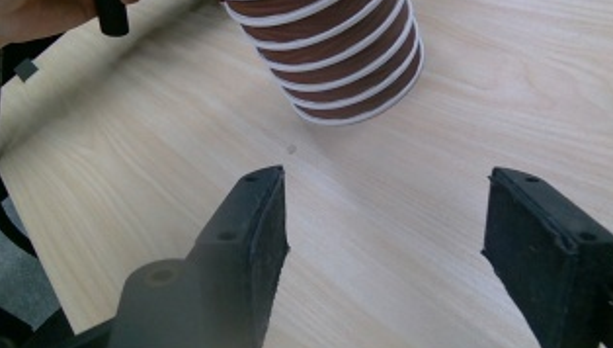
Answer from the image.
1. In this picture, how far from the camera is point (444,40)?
24.3 cm
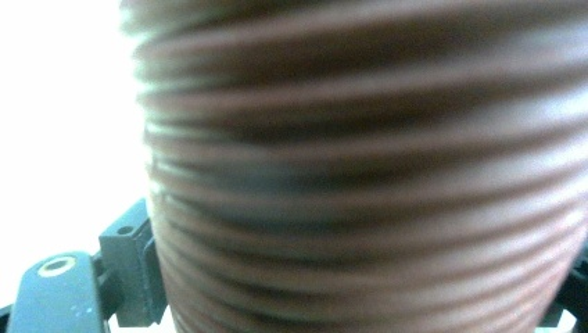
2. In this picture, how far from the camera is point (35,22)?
29.0 cm
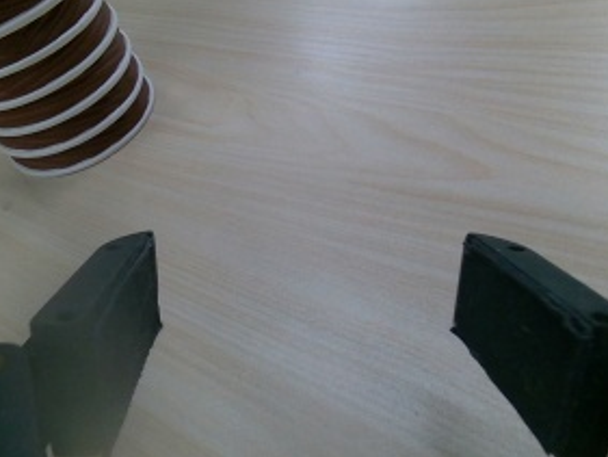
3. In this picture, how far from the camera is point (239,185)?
20.5 cm
